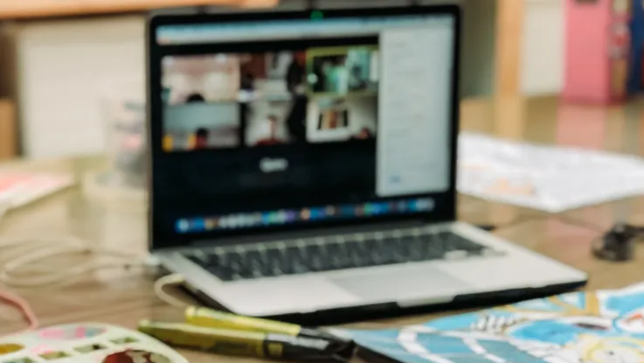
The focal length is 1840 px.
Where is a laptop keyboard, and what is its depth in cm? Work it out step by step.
Pixel: (334, 254)
Edge pixels: (191, 261), (488, 248)
Size in pixels = sqrt((488 - 191)^2 + (261 - 248)^2) = 297 px
Real size: about 24.4 cm
Distance from the camera = focal length * real size / size in pixels = 1840 * 24.4 / 297 = 151.2 cm
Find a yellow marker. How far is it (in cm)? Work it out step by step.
Pixel: (253, 344)
Edge pixels: (138, 327), (352, 354)
Size in pixels = sqrt((352 - 138)^2 + (354 - 327)^2) = 216 px
Real size: about 15.3 cm
Distance from the camera = focal length * real size / size in pixels = 1840 * 15.3 / 216 = 130.3 cm
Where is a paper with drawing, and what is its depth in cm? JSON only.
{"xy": [557, 173], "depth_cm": 192.8}
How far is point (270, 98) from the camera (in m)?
1.53
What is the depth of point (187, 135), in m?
1.51
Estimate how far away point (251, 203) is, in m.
1.55
